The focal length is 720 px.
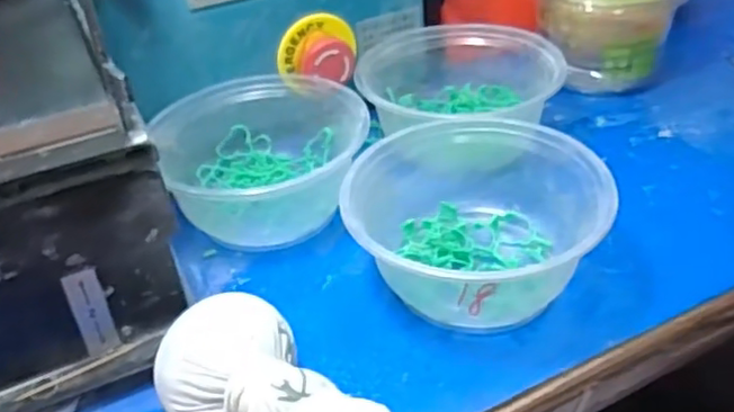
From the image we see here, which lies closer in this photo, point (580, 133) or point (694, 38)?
point (580, 133)

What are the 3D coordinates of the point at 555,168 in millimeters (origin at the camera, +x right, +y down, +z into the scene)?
(104, -21, 398)

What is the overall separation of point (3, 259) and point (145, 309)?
0.07 meters

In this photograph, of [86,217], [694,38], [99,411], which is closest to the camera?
[86,217]

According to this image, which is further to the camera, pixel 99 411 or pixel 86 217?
pixel 99 411

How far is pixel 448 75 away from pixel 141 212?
296 millimetres

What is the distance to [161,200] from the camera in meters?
0.32

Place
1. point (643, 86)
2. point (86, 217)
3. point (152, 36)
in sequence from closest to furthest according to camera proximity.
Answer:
point (86, 217)
point (152, 36)
point (643, 86)

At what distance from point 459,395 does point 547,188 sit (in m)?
0.13

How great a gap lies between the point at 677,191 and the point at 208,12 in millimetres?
315

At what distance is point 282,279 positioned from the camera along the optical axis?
1.353ft

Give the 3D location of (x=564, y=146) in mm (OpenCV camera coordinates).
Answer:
(108, -32, 393)

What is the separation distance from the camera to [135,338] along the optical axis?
1.178 feet

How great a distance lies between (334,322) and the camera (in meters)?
0.38

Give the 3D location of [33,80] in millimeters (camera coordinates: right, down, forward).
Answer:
(-135, -51, 293)

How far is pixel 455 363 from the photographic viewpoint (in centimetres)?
35.6

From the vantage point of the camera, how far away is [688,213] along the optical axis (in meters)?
0.43

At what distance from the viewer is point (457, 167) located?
1.430 ft

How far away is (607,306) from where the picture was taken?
1.233 ft

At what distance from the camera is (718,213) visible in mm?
432

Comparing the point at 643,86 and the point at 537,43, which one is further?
the point at 643,86

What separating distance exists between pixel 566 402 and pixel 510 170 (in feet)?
0.46

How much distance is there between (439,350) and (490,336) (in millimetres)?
27
